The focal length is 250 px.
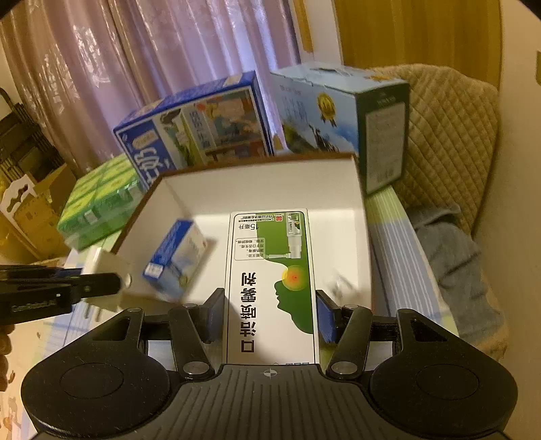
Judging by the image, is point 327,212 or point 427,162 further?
point 427,162

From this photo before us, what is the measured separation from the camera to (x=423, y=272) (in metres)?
0.317

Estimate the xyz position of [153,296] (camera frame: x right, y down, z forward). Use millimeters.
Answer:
(-195, 104, 383)

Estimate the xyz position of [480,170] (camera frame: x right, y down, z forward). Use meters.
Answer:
(0.592, -0.180, 0.514)

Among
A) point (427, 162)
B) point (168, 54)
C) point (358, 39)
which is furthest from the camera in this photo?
point (168, 54)

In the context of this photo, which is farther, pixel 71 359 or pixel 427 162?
pixel 427 162

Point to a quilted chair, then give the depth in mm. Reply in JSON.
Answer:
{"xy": [449, 142], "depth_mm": 489}

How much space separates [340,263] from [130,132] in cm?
43.3

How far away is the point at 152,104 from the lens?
0.419m

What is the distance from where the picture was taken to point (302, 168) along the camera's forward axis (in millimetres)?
377

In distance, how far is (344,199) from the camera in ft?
1.339

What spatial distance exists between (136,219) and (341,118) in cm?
35.7

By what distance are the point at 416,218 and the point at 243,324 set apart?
626 mm

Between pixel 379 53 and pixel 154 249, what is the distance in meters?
0.608

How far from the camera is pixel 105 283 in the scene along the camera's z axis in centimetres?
16.7

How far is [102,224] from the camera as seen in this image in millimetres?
503

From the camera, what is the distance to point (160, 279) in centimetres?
33.7

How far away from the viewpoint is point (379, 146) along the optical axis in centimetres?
36.2
